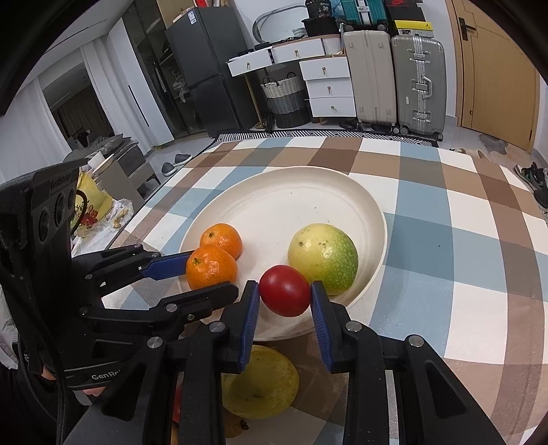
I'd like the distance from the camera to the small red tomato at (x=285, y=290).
109mm
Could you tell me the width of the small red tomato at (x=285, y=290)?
31mm
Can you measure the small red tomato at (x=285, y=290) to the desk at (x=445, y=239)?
162mm
